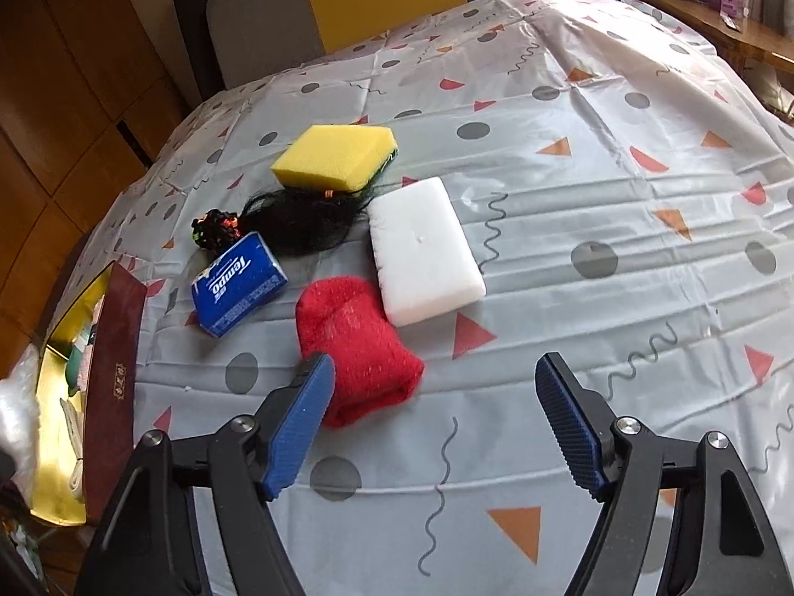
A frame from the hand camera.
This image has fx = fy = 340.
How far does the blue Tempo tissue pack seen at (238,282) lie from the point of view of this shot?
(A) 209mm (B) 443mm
A

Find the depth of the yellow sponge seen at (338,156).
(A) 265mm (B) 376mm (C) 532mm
A

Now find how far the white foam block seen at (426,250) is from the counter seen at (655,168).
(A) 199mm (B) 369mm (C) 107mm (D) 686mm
A

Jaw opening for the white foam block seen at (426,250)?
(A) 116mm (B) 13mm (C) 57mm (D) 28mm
C

